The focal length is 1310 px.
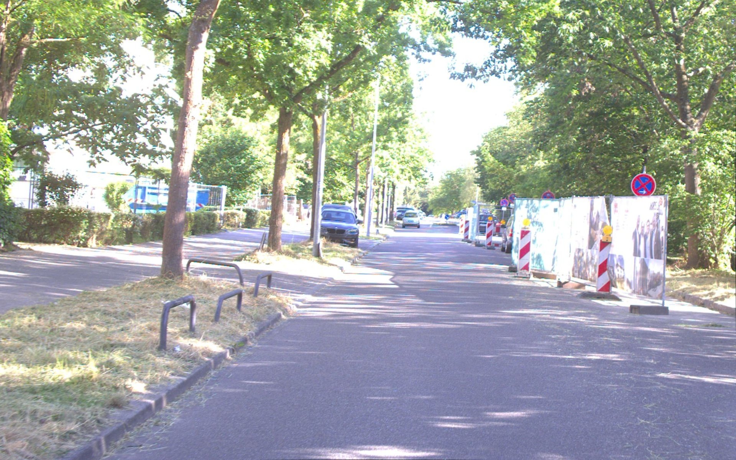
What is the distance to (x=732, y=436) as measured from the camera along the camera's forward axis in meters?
9.32

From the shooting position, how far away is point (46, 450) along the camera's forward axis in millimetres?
7323

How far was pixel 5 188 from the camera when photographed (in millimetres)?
26288

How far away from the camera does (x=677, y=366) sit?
45.1 feet

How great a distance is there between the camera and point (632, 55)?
135 feet

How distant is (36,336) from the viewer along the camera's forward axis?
1234 centimetres

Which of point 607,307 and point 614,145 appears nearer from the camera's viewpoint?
point 607,307

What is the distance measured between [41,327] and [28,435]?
5.96 m

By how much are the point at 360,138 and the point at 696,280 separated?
148 feet

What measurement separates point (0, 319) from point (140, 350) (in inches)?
116

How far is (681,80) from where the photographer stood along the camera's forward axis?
42.6 m

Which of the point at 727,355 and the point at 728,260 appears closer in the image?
the point at 727,355

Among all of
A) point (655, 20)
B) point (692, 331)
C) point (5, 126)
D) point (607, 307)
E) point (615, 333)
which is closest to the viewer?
point (615, 333)

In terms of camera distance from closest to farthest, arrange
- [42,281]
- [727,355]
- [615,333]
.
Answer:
[727,355] → [615,333] → [42,281]

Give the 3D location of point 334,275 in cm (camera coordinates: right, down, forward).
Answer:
(-69, 110, 2895)

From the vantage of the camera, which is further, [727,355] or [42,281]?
[42,281]

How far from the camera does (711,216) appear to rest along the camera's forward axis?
3520 cm

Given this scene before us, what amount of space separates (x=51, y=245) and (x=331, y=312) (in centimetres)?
1232

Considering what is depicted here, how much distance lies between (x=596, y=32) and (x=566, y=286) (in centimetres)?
995

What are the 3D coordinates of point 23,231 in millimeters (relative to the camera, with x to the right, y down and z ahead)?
(-6891, 131, 26502)

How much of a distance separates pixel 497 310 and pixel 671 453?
12247 mm

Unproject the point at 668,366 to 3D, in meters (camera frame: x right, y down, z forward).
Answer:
(3.16, 1.46, 13.71)

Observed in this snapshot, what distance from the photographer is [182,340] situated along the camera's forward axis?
40.8 feet
